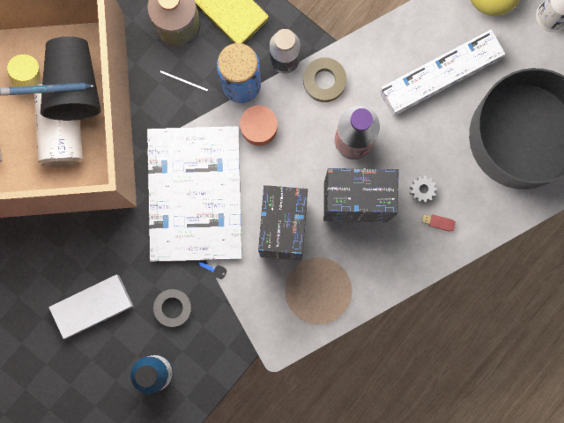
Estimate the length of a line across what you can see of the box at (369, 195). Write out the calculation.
Real size ≈ 10.2 cm
Endpoints: (324, 195), (397, 195)
Apparent size = 397 − 324 = 73 px
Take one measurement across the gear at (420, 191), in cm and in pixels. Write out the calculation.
Real size ≈ 4.0 cm
Endpoints: (413, 199), (431, 181)
Apparent size = √((431 − 413)² + (199 − 181)²) = 25 px
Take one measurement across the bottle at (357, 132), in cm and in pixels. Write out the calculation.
Real size ≈ 5.6 cm
Endpoints: (339, 123), (374, 141)
Apparent size = √((374 − 339)² + (141 − 123)²) = 39 px
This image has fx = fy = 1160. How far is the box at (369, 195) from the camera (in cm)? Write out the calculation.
Distance = focal length × real size / apparent size = 1160 × 10.2 / 73 = 162.1 cm
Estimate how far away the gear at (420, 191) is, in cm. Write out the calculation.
Distance = focal length × real size / apparent size = 1160 × 4.0 / 25 = 185.6 cm
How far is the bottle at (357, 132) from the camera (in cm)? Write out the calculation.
Distance = focal length × real size / apparent size = 1160 × 5.6 / 39 = 166.6 cm
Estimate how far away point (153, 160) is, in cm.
176.5
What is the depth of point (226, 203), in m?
1.76
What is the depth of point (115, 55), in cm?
165.3
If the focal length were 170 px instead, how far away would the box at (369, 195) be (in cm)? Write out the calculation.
Distance = focal length × real size / apparent size = 170 × 10.2 / 73 = 23.8 cm
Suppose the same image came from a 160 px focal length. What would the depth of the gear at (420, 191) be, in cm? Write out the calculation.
Distance = focal length × real size / apparent size = 160 × 4.0 / 25 = 25.6 cm
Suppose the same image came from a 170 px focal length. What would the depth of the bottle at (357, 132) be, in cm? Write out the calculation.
Distance = focal length × real size / apparent size = 170 × 5.6 / 39 = 24.4 cm
